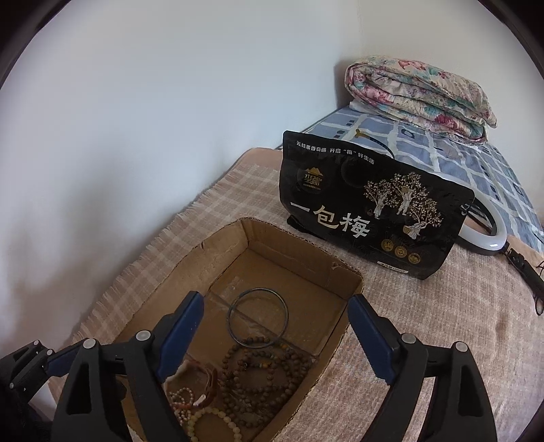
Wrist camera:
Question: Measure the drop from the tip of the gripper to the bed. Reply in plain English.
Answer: The fingertips are 113 mm off the bed.

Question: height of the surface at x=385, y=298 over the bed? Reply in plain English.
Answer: Measured up from the bed, the surface at x=385, y=298 is at 0 mm.

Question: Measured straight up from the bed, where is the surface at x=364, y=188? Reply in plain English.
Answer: Relative to the bed, the height of the surface at x=364, y=188 is 97 mm.

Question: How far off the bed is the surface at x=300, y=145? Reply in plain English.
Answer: Measured up from the bed, the surface at x=300, y=145 is at 127 mm.

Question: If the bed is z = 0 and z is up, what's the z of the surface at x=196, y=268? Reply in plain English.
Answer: Measured up from the bed, the surface at x=196, y=268 is at 43 mm.

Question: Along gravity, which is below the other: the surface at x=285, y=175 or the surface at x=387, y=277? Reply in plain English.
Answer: Of the surface at x=285, y=175 and the surface at x=387, y=277, the surface at x=387, y=277 is lower.

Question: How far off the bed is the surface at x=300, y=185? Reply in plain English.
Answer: Relative to the bed, the height of the surface at x=300, y=185 is 76 mm.

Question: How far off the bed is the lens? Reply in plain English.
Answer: The camera is 234 mm above the bed.

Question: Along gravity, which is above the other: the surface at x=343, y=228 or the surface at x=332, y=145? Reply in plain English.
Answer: The one that's higher is the surface at x=332, y=145.

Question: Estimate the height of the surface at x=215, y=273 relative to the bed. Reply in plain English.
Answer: The surface at x=215, y=273 is 17 mm above the bed.

